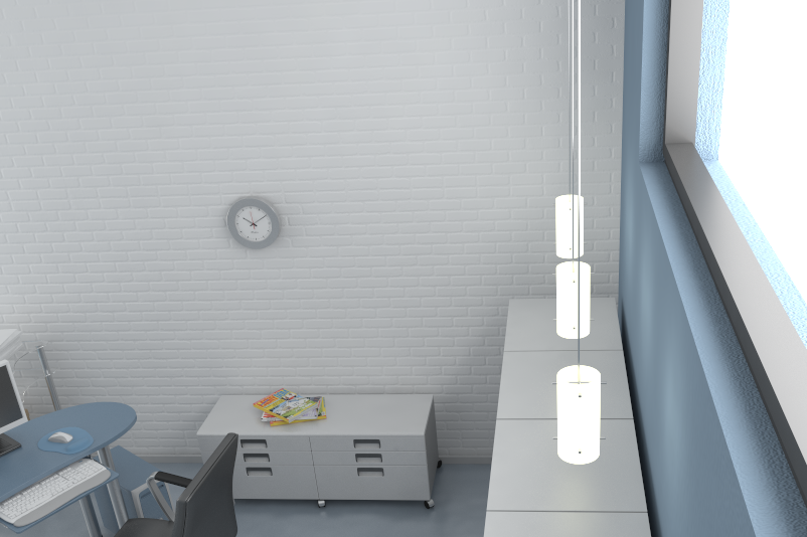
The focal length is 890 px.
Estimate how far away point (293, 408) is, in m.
4.871
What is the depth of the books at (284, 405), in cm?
488.3
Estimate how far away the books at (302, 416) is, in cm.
489.4
